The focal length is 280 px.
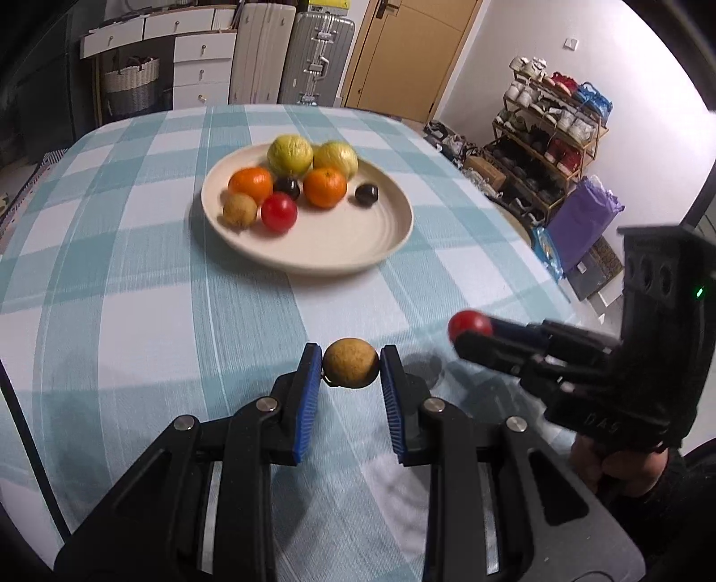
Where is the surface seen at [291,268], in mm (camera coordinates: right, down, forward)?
(-43, -9, 197)

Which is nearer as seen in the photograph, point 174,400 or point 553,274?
point 174,400

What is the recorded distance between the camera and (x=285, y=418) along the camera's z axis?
0.08 metres

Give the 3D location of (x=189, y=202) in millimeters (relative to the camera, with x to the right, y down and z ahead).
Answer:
(-167, -81, 242)

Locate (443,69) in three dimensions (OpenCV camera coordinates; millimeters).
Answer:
(980, -2251, 2172)

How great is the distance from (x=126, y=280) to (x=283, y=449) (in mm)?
200

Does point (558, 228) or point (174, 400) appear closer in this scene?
point (174, 400)

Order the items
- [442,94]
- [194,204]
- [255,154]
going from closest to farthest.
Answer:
[194,204], [255,154], [442,94]

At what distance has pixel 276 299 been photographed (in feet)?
0.67

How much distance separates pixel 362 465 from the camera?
5.64 inches

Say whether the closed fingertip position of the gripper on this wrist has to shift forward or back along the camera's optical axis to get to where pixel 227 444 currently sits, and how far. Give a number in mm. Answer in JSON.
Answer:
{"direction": "back", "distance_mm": 71}

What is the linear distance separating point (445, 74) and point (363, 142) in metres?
2.87

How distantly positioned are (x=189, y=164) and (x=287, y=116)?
0.743 feet

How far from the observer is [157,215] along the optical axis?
21.8 centimetres

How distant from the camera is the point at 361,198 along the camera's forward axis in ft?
0.95

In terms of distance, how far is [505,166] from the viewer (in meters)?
1.57

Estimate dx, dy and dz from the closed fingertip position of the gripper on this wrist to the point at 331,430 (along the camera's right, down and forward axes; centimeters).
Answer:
(-1.2, 5.9, 2.4)

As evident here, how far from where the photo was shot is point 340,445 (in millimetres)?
149

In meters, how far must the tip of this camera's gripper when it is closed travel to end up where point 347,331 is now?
0.07

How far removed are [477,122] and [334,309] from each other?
2.79 metres

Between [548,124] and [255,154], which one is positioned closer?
[255,154]

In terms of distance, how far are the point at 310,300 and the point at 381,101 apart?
286.4 cm

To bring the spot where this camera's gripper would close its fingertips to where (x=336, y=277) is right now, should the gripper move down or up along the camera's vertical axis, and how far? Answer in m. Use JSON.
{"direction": "up", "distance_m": 0.037}

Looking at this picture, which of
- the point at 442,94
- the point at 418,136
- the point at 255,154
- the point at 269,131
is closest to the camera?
the point at 255,154

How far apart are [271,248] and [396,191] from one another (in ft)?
0.52

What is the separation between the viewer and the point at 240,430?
66mm

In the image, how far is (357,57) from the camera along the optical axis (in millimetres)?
1922
